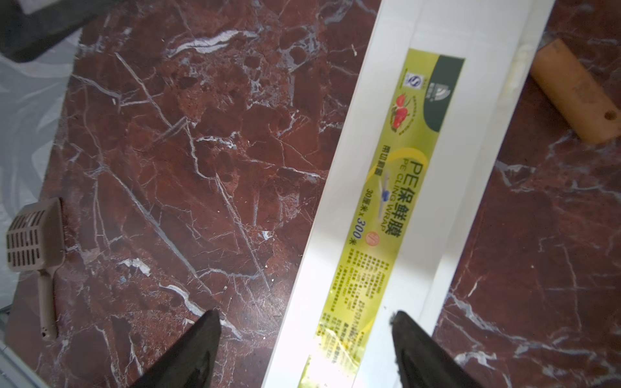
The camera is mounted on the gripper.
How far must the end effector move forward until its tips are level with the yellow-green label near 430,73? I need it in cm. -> Roughly 9.8 cm.
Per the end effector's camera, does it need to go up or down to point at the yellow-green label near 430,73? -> Up.
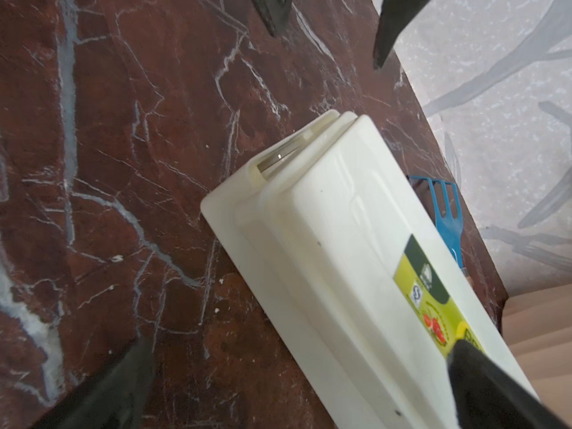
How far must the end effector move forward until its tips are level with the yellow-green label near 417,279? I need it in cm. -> Roughly 4.8 cm.
